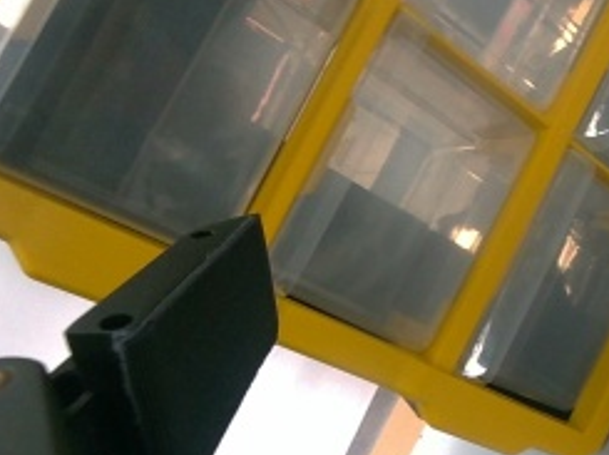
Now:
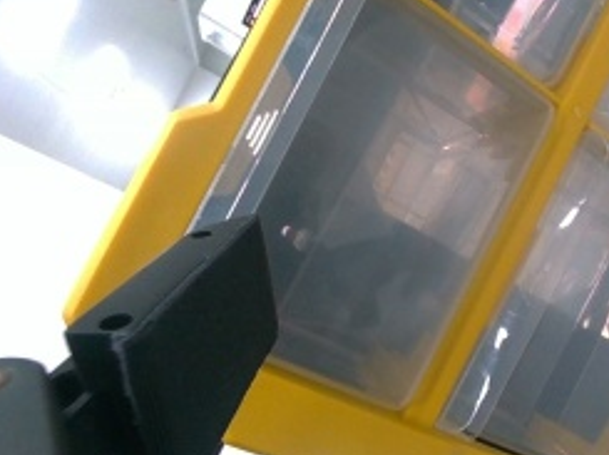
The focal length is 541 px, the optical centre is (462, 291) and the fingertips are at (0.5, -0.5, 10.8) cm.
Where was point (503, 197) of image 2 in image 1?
[311, 70]
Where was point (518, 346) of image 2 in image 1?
[330, 218]
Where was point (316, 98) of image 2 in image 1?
out of view
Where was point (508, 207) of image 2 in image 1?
[318, 80]
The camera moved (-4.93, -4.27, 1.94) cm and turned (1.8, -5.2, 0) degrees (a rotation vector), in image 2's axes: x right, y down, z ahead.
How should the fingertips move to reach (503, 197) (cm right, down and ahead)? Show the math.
Match in image 1: (311, 70)
Lens distortion: small
With the camera's turn undone = (311, 70) rotated by (-1.8, 5.2, 0) degrees = (364, 94)
Shift in x = 364 - 503 = -139 px
Pixels from centre = 364 - 462 = -98 px
Depth = (focal length * move right - pixels from centre * move ahead) / shift = (541 * (-4.93) - (-98) * 1.94) / (-139) = (-2667.13 - (-190.12)) / (-139) = -2477.01 / (-139) = 17.8 cm
Right of the camera = (x - centre x) * depth / focal length = (503 - 462) * 17.8 / 541 = 1.3 cm
Down from the camera = (y - centre y) * depth / focal length = (197 - 291) * 17.8 / 541 = -3.1 cm
Offset = (right, down, depth) - fingertips = (1.3, -3.1, 17.8) - (0.5, -0.5, 10.8) = (0.8, -2.6, 7.0) cm
Between the fingers? no
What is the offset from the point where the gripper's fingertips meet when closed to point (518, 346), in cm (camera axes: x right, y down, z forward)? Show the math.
Match in image 1: (330, 218)
Lens distortion: small
With the camera's turn undone = (330, 218) rotated by (-1.8, 5.2, 0) degrees = (381, 236)
Shift in x = 381 - 518 = -137 px
Pixels from centre = 381 - 462 = -81 px
Depth = (focal length * move right - pixels from centre * move ahead) / shift = (541 * (-4.93) - (-81) * 1.94) / (-137) = (-2667.13 - (-157.14)) / (-137) = -2509.99 / (-137) = 18.3 cm
Right of the camera = (x - centre x) * depth / focal length = (518 - 462) * 18.3 / 541 = 1.9 cm
Down from the camera = (y - centre y) * depth / focal length = (346 - 291) * 18.3 / 541 = 1.9 cm
Offset = (right, down, depth) - fingertips = (1.9, 1.9, 18.3) - (0.5, -0.5, 10.8) = (1.4, 2.4, 7.5) cm
Between the fingers? no
